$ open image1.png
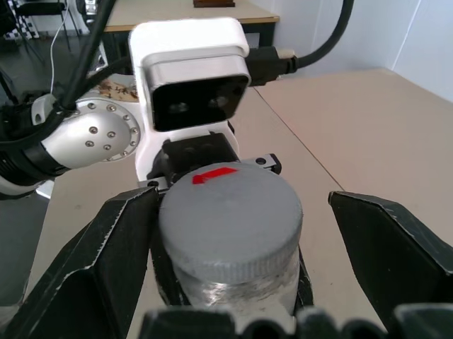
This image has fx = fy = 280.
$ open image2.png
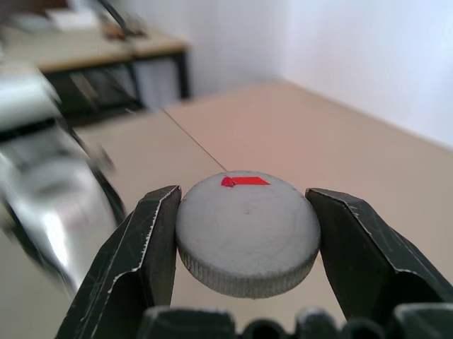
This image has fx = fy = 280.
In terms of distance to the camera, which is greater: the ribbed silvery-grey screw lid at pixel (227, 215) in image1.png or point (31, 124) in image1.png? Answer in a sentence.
Comparing the ribbed silvery-grey screw lid at pixel (227, 215) in image1.png with point (31, 124) in image1.png, the object at greater depth is point (31, 124) in image1.png.
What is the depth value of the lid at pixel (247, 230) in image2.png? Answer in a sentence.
Measured from the camera, the lid at pixel (247, 230) in image2.png is 8.4 centimeters away.
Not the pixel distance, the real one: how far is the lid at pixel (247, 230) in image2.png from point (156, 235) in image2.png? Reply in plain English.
Straight-line distance, the lid at pixel (247, 230) in image2.png to point (156, 235) in image2.png: 2.9 centimeters.
